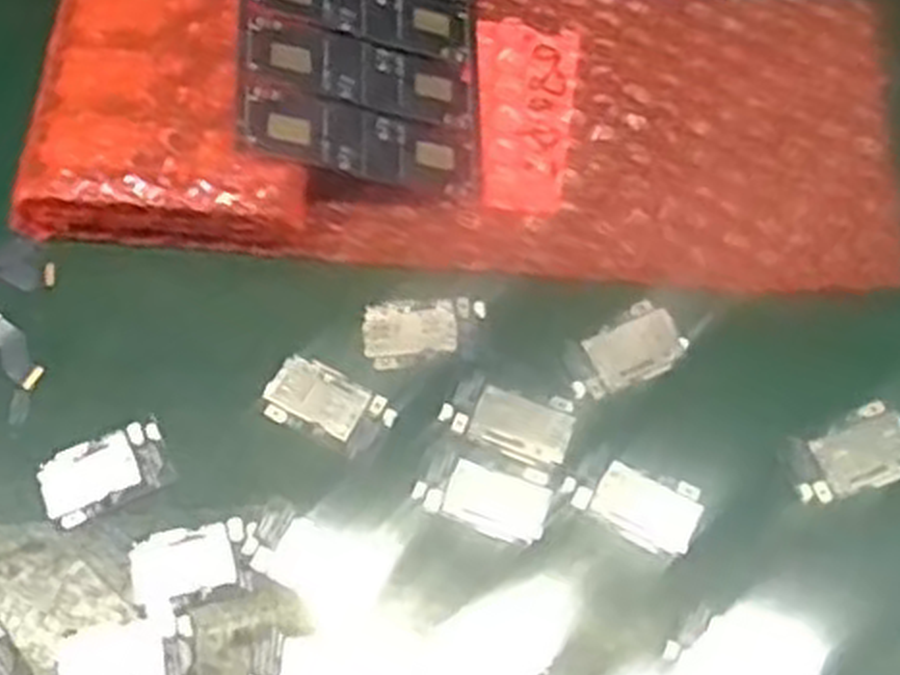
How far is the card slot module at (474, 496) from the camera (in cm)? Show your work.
Endpoints: (417, 482), (545, 524)
Physical span ≈ 3.9 cm
Apparent span = sqrt((545 - 417)^2 + (524 - 482)^2) = 135 px
Focal length ≈ 1080 px
Distance = focal length * physical span / apparent span = 1080 * 3.9 / 135 = 31.2 cm
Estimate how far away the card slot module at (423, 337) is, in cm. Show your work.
Endpoints: (360, 330), (485, 318)
Physical span ≈ 3.9 cm
Apparent span = sqrt((485 - 360)^2 + (330 - 318)^2) = 126 px
Distance = focal length * physical span / apparent span = 1080 * 3.9 / 126 = 33.4 cm
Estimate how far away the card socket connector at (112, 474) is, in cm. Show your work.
Endpoints: (41, 498), (164, 446)
Physical span ≈ 4.0 cm
Apparent span = sqrt((164 - 41)^2 + (498 - 446)^2) = 134 px
Distance = focal length * physical span / apparent span = 1080 * 4.0 / 134 = 32.2 cm
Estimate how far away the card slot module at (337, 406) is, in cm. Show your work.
Endpoints: (270, 379), (384, 432)
Physical span ≈ 3.8 cm
Apparent span = sqrt((384 - 270)^2 + (432 - 379)^2) = 126 px
Distance = focal length * physical span / apparent span = 1080 * 3.8 / 126 = 32.6 cm
